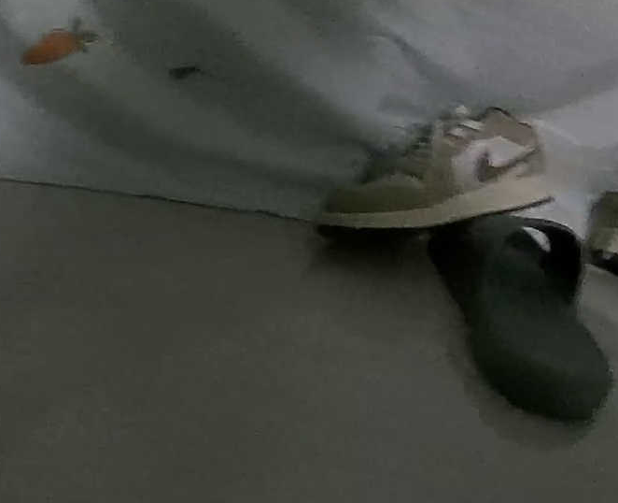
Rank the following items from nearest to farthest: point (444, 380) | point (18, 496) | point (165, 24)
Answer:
point (18, 496), point (444, 380), point (165, 24)

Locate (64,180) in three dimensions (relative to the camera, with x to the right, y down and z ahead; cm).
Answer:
(-23.2, -7.1, 63.1)

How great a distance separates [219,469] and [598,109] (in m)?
0.52

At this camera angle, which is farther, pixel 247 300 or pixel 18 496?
pixel 247 300

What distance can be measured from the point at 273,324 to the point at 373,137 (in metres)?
0.23

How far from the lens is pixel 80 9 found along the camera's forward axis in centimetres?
56.4

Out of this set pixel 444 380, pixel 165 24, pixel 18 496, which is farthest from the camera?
pixel 165 24

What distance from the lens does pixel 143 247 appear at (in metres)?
0.56

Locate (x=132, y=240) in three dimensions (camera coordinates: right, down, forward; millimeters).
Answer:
(-147, -11, 562)

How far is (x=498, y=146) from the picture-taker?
1.998 feet

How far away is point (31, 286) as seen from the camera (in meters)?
0.47

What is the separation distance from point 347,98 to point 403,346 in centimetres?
24.4

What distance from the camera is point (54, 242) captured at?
1.761 feet

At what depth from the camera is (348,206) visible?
0.58m

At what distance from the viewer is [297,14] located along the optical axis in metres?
0.58

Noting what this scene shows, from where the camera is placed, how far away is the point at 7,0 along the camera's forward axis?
0.55m

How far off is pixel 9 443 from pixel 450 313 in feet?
1.20

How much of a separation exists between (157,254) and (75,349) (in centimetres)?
14.4

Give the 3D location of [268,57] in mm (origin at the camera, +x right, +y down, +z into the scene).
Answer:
(-36, -173, 599)

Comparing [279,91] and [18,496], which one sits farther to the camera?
[279,91]

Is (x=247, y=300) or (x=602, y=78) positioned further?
(x=602, y=78)

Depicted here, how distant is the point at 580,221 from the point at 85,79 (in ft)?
1.70

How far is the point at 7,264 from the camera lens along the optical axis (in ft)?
1.61
